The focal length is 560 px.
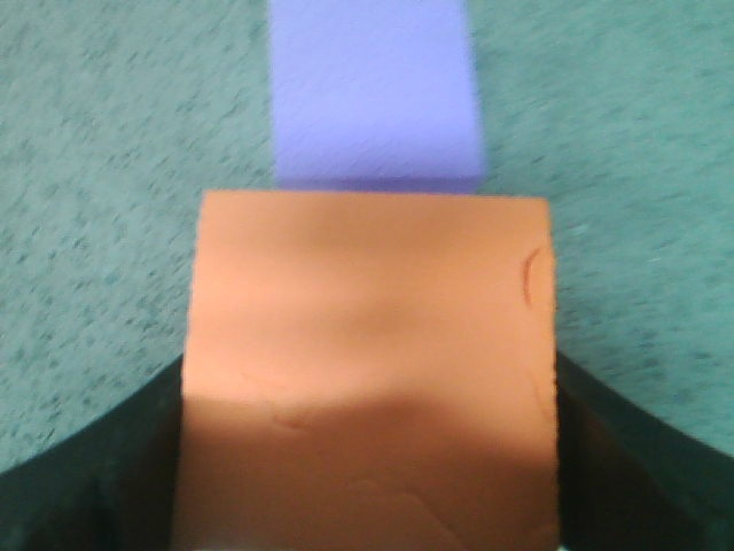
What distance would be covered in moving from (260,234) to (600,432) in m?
0.059

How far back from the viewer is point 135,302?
208 mm

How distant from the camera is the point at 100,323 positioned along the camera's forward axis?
20.6cm

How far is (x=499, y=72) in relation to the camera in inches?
9.46

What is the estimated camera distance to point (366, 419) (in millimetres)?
87

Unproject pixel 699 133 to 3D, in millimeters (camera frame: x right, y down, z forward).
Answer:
(138, -49, 237)

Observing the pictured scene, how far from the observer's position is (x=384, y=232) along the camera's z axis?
3.62 inches

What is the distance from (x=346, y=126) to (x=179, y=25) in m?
0.119

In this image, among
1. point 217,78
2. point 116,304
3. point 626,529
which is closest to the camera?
point 626,529

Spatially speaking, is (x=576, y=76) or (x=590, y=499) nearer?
(x=590, y=499)

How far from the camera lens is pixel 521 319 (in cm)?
9.0

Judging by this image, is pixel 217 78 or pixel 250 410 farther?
pixel 217 78

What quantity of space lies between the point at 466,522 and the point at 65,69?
0.755ft

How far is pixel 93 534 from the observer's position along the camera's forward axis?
0.069 metres

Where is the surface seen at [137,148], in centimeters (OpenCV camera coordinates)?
(-9.1, -4.0, 22.3)

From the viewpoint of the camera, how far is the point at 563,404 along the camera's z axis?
0.091 metres

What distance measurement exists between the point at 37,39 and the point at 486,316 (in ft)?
0.762

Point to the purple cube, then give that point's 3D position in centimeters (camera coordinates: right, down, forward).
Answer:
(373, 93), at (0.2, -4.7, 16.8)

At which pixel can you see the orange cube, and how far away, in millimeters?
(367, 367), 88 millimeters
